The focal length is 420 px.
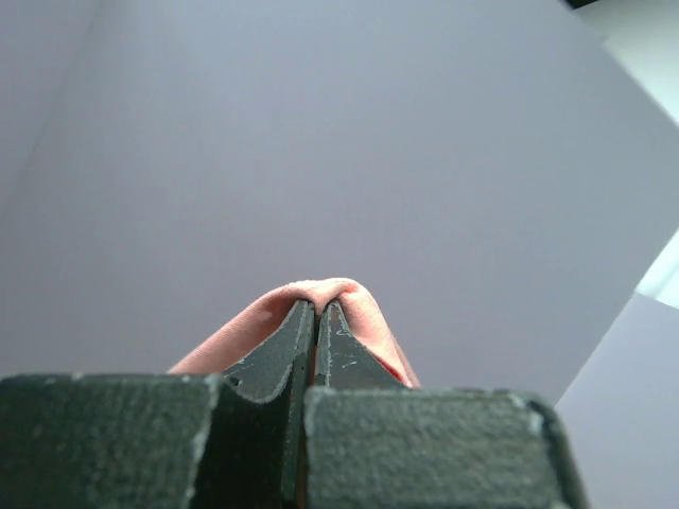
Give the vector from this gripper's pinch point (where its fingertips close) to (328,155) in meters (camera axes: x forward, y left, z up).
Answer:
(0.579, 0.011, 0.196)

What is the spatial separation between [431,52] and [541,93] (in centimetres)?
23.8

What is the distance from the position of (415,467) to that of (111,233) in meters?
0.759

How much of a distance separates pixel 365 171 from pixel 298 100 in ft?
0.551

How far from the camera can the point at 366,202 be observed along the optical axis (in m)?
0.767

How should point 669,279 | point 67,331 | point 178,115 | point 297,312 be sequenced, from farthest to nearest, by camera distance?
point 669,279
point 67,331
point 178,115
point 297,312

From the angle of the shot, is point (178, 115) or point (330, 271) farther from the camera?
point (330, 271)

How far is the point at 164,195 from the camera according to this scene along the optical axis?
687 millimetres

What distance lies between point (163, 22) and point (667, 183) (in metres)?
1.048

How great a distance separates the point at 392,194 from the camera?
772 millimetres

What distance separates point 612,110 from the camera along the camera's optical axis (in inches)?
32.39

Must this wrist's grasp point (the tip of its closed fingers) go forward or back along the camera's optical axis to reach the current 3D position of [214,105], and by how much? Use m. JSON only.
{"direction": "forward", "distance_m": 0.517}

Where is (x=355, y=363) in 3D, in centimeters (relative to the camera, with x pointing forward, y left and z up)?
(8.7, -0.4, -2.2)

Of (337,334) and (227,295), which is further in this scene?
(227,295)

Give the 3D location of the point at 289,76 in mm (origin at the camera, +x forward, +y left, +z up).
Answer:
(675, 80, 295)

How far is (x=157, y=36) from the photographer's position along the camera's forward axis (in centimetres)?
62.1

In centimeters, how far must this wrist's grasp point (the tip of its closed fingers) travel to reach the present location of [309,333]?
4.2

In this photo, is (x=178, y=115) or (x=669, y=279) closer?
(x=178, y=115)

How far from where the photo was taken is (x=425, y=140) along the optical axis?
75.5 centimetres

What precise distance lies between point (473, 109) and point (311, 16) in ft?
1.078

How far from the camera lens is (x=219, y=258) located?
2.417 feet

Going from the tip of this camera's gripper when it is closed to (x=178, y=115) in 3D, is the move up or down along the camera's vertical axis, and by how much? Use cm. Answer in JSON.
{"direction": "up", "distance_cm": 24.4}

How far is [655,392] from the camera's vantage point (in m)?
0.870

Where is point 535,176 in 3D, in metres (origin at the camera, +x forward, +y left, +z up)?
(0.827, -0.395, 0.162)

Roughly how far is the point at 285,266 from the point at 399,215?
234 millimetres

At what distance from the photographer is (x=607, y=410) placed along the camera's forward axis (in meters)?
0.922

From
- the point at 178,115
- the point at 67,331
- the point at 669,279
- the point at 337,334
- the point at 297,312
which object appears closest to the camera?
the point at 337,334
